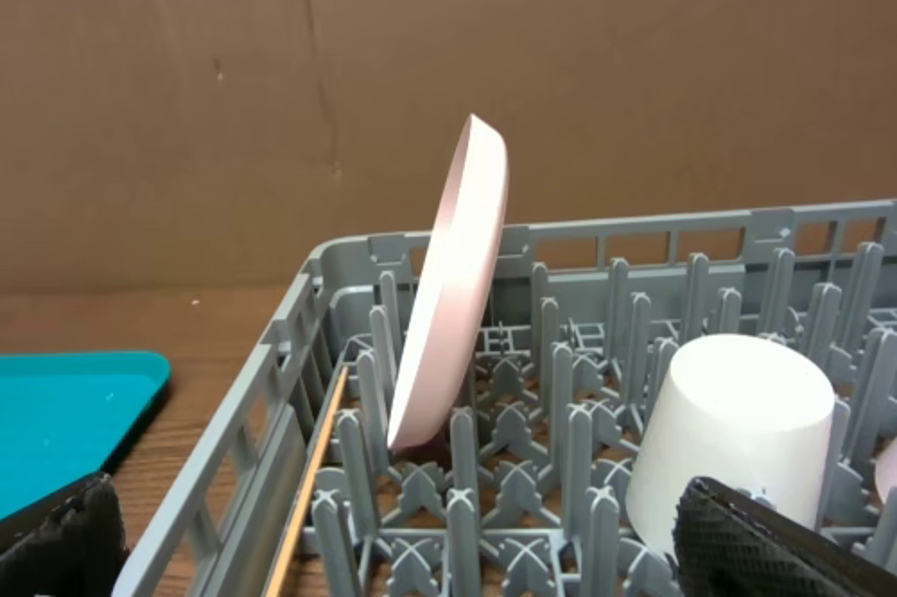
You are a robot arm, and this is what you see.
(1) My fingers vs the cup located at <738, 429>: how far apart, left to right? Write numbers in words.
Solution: Twelve centimetres to the right
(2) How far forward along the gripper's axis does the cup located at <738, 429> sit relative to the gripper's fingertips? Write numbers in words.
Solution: Ten centimetres
